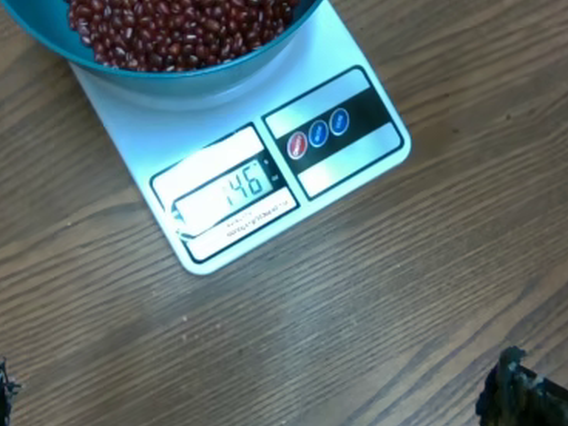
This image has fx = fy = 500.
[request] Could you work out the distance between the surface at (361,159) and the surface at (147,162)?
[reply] 0.124 metres
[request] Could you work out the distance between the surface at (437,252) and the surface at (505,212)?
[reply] 0.051 metres
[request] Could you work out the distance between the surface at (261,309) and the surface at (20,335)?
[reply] 0.139 metres
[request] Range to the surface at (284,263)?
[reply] 0.298 metres
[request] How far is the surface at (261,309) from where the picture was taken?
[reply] 0.293 metres
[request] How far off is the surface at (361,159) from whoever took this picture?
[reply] 0.297 metres
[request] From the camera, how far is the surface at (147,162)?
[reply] 0.279 metres
